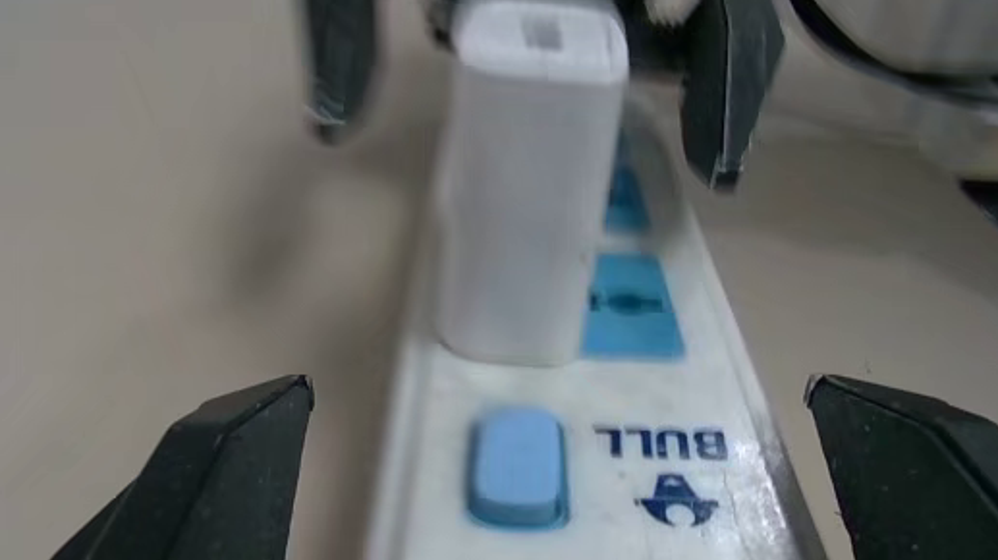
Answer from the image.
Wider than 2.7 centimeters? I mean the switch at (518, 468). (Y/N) N
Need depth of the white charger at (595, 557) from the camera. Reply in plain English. Measured from the camera, the white charger at (595, 557) is 9.7 centimeters away.
